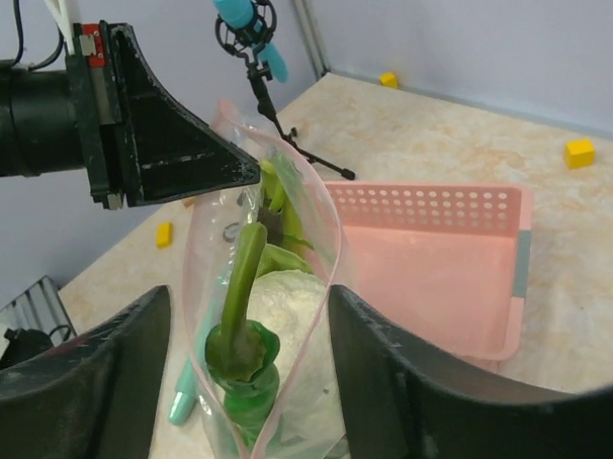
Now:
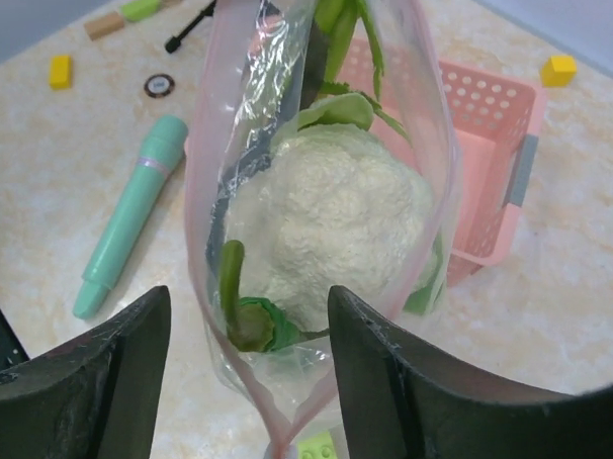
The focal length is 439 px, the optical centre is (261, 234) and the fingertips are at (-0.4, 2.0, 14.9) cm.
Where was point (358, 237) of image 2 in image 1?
[286, 341]
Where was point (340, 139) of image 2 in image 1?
[283, 278]
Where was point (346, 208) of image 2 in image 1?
[276, 322]
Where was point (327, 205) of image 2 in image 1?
[262, 320]
